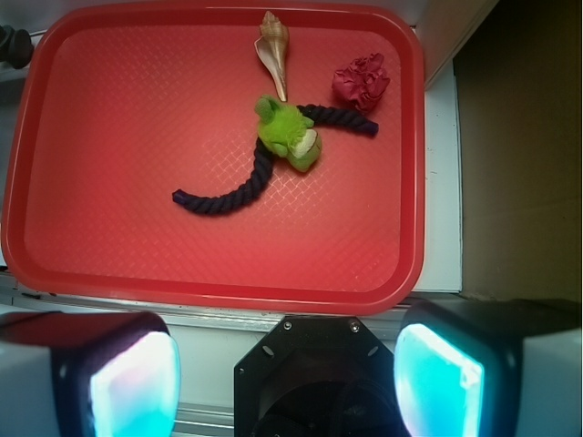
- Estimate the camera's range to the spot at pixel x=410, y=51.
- 0.290 metres.
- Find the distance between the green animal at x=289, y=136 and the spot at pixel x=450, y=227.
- 0.187 metres.
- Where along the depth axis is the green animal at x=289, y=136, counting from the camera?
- 0.258 metres.
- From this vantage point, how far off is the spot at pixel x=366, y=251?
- 0.284 metres.
